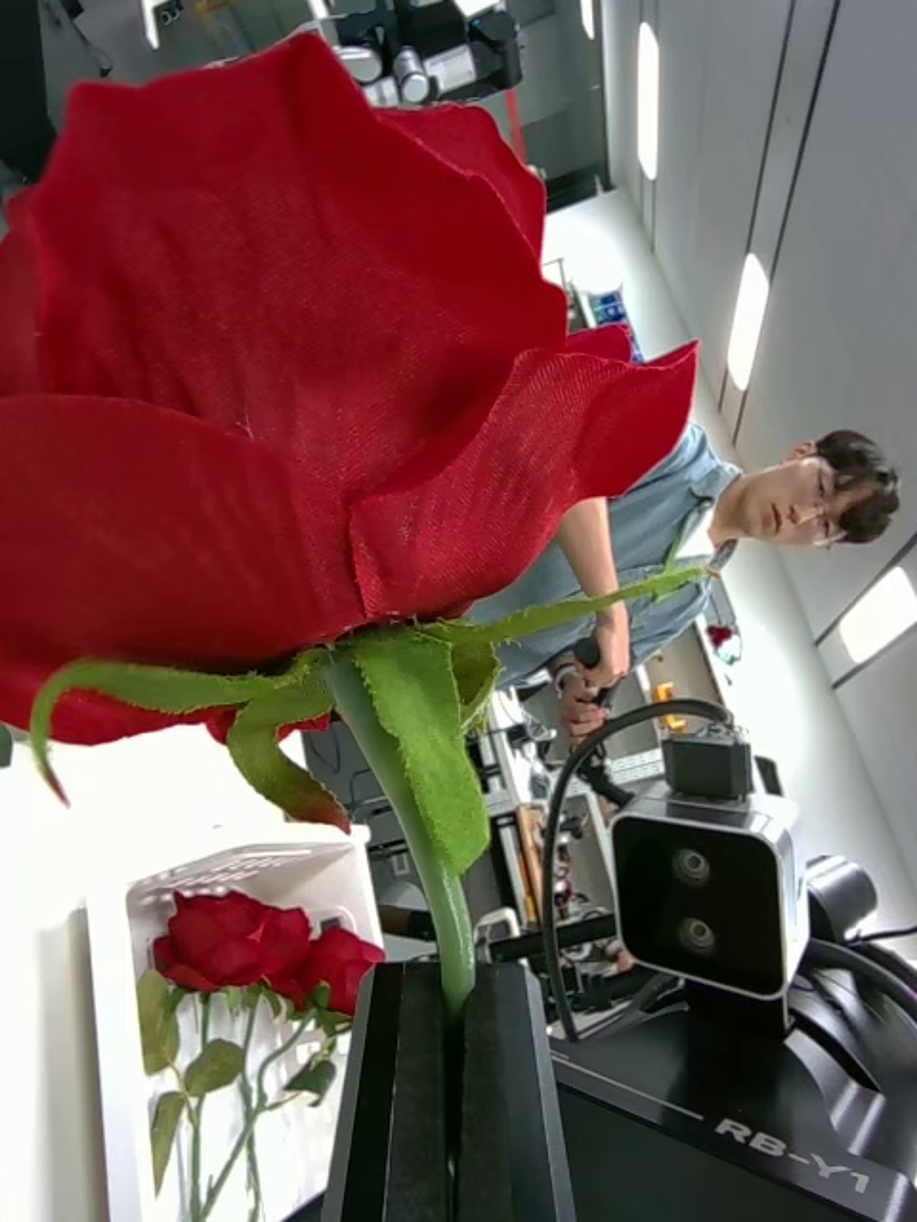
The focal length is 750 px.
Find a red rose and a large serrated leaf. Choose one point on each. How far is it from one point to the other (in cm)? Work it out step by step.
Red rose: at (201, 944), depth ≈ 52.4 cm
Large serrated leaf: at (153, 1003), depth ≈ 50.0 cm
Difference in the image plane ≈ 3.8 cm
Depth difference = 52.4 - 50.0 = 2.4 cm
Total distance = √(difference in the image plane² + depth difference²) = √(3.8² + 2.4²) = 4.5 cm
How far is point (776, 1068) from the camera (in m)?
0.17
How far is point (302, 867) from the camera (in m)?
0.69
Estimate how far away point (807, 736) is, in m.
5.26
